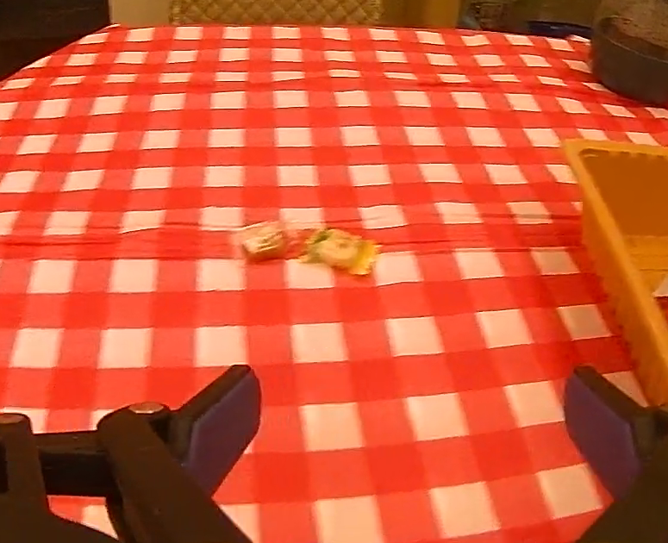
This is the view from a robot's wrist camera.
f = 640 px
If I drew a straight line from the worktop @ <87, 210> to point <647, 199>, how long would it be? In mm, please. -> About 401 mm.
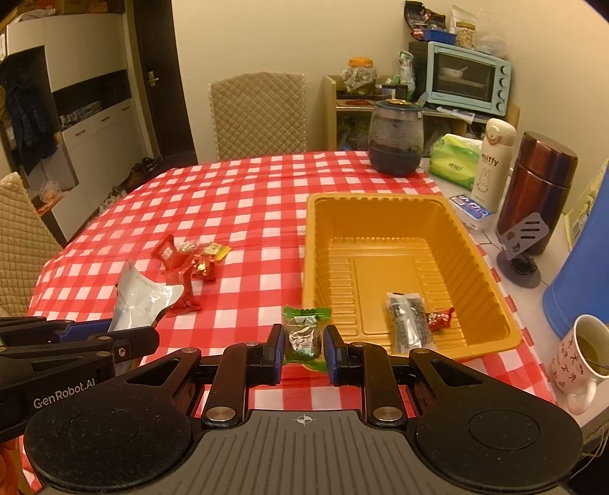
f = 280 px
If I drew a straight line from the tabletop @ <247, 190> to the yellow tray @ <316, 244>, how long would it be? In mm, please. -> About 295 mm.
